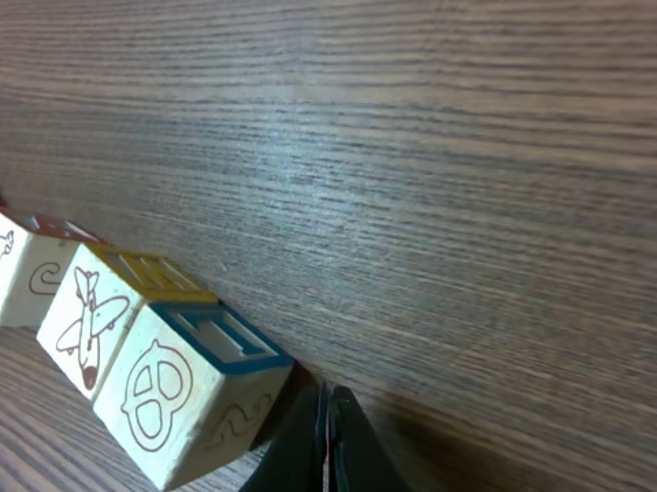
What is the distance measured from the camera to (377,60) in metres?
0.120

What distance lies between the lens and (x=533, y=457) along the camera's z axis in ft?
0.299

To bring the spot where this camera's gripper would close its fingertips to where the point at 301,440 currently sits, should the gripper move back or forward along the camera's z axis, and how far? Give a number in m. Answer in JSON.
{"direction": "back", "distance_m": 0.026}

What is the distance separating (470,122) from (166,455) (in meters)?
0.102

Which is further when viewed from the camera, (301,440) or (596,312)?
(596,312)

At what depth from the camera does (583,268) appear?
0.092 meters

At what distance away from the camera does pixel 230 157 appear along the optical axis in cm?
13.7

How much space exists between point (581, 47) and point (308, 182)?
7.2cm

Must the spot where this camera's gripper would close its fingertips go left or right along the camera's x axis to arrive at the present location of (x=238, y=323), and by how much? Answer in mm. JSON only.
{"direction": "left", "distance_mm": 24}

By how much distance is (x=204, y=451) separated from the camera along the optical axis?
9.7 centimetres

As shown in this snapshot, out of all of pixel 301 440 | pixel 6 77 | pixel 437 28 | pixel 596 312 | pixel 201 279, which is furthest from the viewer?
pixel 6 77

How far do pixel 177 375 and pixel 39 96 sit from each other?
0.527 feet

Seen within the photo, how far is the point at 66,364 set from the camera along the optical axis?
0.365ft

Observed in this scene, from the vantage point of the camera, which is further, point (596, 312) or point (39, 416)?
point (39, 416)

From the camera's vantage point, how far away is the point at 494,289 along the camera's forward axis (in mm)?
99

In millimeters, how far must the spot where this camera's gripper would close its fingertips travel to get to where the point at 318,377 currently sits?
20

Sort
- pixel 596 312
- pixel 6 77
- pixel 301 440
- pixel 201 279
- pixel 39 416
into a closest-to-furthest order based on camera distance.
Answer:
pixel 301 440, pixel 596 312, pixel 201 279, pixel 39 416, pixel 6 77

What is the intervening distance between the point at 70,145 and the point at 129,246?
0.188 feet

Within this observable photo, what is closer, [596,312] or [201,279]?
[596,312]

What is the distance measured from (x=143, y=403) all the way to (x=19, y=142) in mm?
154

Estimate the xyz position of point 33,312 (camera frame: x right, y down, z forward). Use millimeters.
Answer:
(-92, 21, 136)

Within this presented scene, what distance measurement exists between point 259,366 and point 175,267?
2.00 inches

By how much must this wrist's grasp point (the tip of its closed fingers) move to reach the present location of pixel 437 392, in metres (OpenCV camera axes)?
(0.025, -0.001, 0.006)

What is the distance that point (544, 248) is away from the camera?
0.096 m

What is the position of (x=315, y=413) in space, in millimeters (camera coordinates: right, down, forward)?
(-2, 30, 79)

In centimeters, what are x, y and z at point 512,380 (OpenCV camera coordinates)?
(3.9, 2.9, 9.5)

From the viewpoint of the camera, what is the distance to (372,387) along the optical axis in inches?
4.24
